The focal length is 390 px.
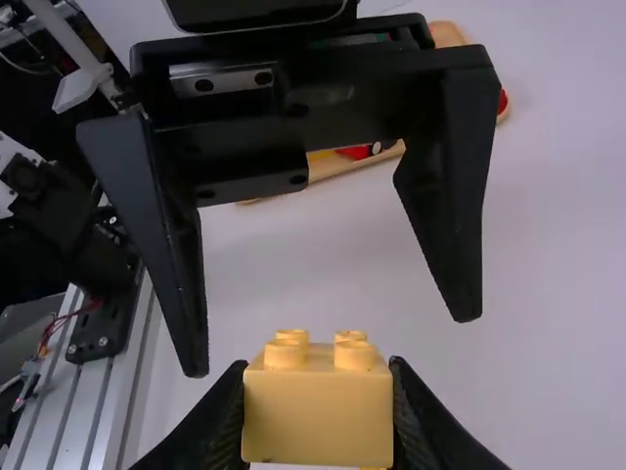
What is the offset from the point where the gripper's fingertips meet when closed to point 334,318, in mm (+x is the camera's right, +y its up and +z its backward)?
(19, -43, -284)

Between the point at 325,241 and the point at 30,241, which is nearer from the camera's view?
the point at 30,241

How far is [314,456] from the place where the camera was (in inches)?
3.07

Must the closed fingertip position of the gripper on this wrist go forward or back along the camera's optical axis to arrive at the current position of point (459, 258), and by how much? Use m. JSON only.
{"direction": "forward", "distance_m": 0.024}

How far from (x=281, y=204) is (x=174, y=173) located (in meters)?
0.360

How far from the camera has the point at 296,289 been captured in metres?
0.414

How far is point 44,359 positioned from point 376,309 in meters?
0.371

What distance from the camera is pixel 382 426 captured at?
78mm

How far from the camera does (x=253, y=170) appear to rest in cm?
15.7

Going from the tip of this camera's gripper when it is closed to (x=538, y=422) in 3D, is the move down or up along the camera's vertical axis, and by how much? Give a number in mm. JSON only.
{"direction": "down", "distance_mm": 98}

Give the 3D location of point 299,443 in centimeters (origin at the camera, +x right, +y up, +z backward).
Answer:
(-0.3, -4.2, -7.8)

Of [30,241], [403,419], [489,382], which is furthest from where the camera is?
[30,241]

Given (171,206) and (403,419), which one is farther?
(171,206)

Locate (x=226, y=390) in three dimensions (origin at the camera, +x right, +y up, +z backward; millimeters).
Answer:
(-17, -29, -75)

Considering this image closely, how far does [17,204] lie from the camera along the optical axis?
31.6 cm

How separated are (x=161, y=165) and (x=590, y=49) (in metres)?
0.568

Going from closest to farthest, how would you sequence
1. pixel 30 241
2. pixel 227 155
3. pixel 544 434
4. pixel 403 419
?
pixel 403 419
pixel 227 155
pixel 544 434
pixel 30 241

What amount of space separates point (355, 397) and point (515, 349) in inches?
11.13

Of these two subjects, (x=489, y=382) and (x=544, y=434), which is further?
(x=489, y=382)

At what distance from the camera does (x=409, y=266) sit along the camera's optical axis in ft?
1.260

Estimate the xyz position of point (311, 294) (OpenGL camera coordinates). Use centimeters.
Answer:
(-0.3, -5.7, -40.4)

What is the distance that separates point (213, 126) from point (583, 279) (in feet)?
1.080

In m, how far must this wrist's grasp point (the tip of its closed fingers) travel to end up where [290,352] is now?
0.016

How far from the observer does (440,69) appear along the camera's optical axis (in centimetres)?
12.0

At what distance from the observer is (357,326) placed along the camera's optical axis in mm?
366

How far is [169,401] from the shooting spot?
0.387 metres
